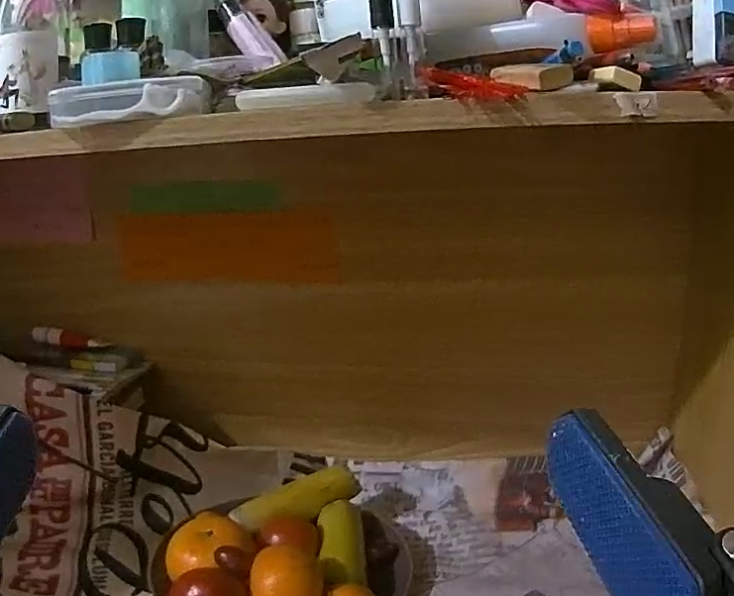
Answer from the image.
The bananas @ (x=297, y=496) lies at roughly 0.48 metres from the camera.
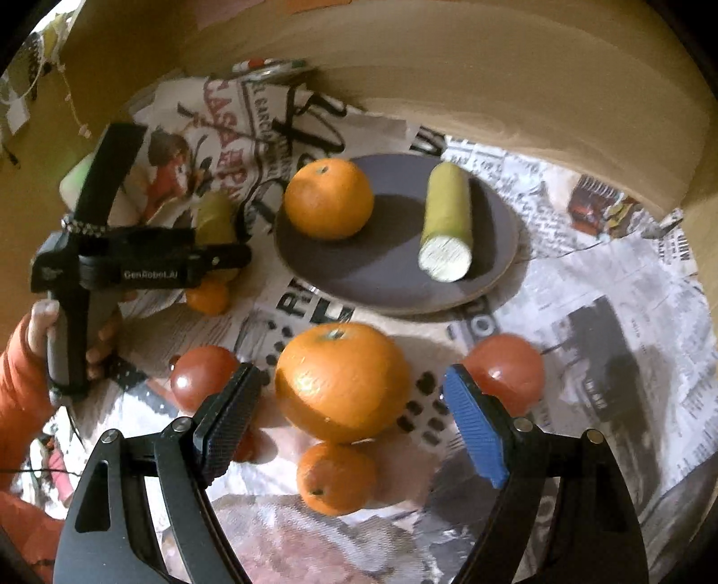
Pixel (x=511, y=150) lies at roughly 0.25 metres from the camera.
